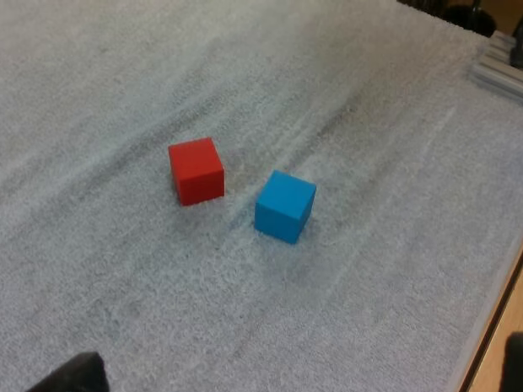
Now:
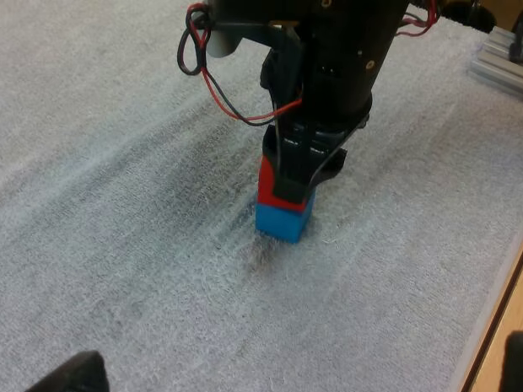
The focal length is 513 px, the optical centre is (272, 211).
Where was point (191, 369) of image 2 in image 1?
[188, 369]
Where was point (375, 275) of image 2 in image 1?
[373, 277]
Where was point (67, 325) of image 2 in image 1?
[65, 324]
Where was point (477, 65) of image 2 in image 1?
[478, 69]
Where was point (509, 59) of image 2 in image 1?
[509, 63]
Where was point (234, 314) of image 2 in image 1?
[232, 314]
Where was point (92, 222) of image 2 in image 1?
[90, 220]
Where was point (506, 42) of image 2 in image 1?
[507, 47]
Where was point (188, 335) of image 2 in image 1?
[185, 335]
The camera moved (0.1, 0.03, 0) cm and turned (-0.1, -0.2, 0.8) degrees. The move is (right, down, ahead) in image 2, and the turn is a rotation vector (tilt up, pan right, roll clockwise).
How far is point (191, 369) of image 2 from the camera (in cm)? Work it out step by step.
Match in image 1: (188, 369)
Lens distortion: small
Without the rotation = (188, 369) rotated by (0.1, 0.2, -0.8) degrees = (192, 369)
Disparity in x = 192 - 191 = 1 px, too small to triangulate
Estimated depth: about 38.6 cm
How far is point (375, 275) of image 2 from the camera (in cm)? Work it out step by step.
Match in image 1: (373, 277)
Lens distortion: small
Without the rotation = (373, 277) rotated by (0.1, 0.2, -0.8) degrees = (376, 275)
Disparity in x = 376 - 375 = 1 px, too small to triangulate
Estimated depth: about 43.9 cm
